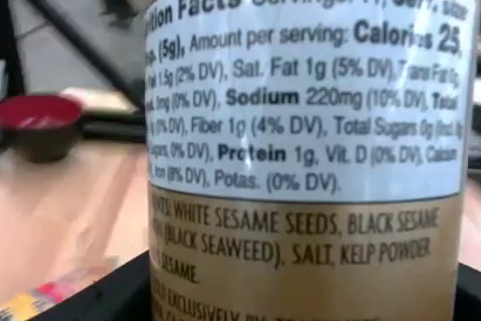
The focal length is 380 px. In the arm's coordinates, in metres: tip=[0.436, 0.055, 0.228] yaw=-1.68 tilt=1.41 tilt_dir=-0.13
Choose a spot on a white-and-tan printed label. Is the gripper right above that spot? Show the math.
White-and-tan printed label: at (308, 185)
Where the gripper would land: below the image
Offset right in the image ≈ -0.006 m
Offset up in the image ≈ -0.038 m, after correcting for the viewing angle (in raw pixels, the point is above the landing spot)
Image right, in the arm's axes = (cos(yaw), sin(yaw)) = (cos(-1.68), sin(-1.68)) = (-0.109, -0.994)
Image up, in the arm's axes = (-sin(yaw), cos(yaw)) = (0.994, -0.109)
Move = offset right × image right + offset up × image up = -0.006 × (-0.109, -0.994) + (-0.038) × (0.994, -0.109) = (-0.037, 0.010) m
Target = tip + move = (0.436, 0.055) + (-0.037, 0.010) = (0.399, 0.065) m
Length of the move = √((-0.037)² + 0.010²) = 0.038 m
Lined up (within 0.02 m)? 0.038 ≥ 0.02, so no
